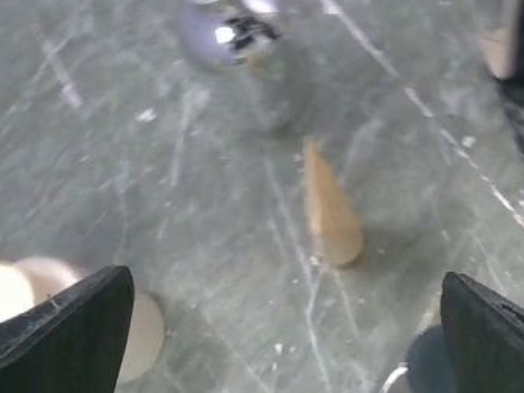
Prompt: How far ahead of the fingertips, along the gripper's axis, is the bottle seen at 228,17 in cm?
Response: 23.8

Prompt: What's the sideways correction so the jaws line up with the bottle seen at 228,17 in cm? Use signs: + is right.
Response: -4.2

